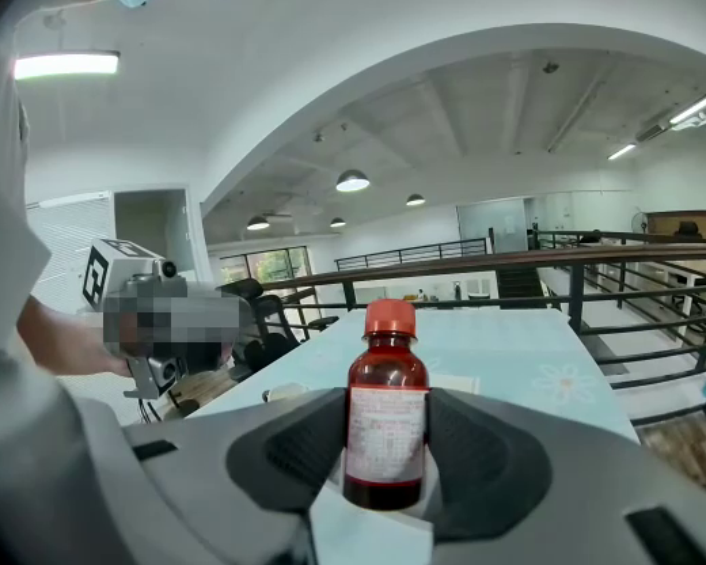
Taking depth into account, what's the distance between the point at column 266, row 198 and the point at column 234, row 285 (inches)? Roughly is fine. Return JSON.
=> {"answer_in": 179}
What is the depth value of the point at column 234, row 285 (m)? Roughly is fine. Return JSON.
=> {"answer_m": 1.41}
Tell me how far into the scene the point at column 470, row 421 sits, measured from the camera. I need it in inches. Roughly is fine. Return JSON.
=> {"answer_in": 2}
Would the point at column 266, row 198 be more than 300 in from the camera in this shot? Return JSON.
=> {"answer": false}
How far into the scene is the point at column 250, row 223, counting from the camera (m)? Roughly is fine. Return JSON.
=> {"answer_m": 4.38}
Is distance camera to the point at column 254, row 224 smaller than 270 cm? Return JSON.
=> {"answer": false}
